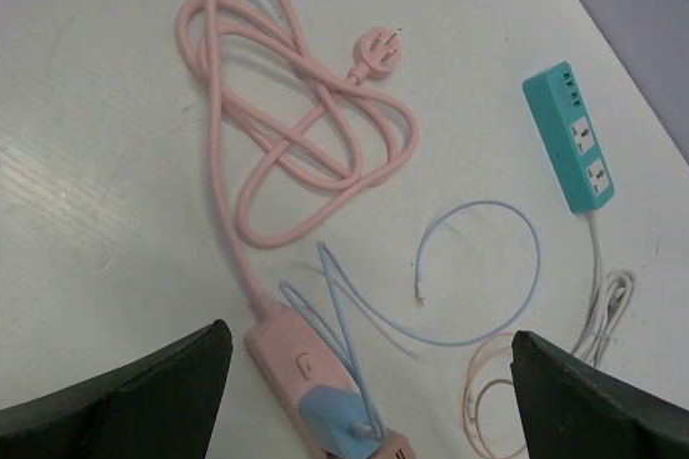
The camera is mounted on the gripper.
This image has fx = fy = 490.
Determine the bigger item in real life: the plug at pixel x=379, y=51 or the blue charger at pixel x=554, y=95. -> the blue charger
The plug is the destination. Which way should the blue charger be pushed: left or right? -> left
